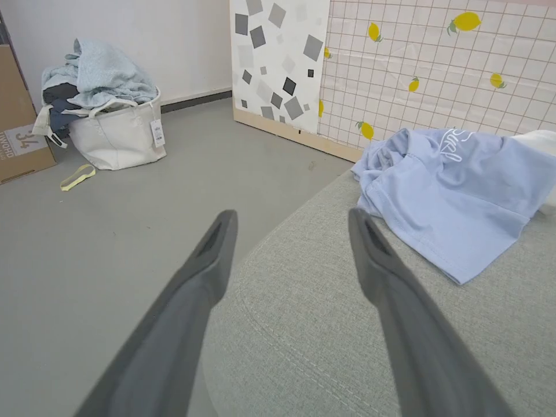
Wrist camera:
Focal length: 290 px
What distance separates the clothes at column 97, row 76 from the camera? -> 90.4 cm.
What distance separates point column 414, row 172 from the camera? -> 32.5 cm.
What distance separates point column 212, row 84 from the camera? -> 173.9 cm.
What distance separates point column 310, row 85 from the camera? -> 113.2 cm.
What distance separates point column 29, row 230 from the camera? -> 83.5 cm.
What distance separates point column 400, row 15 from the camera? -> 83.7 cm.
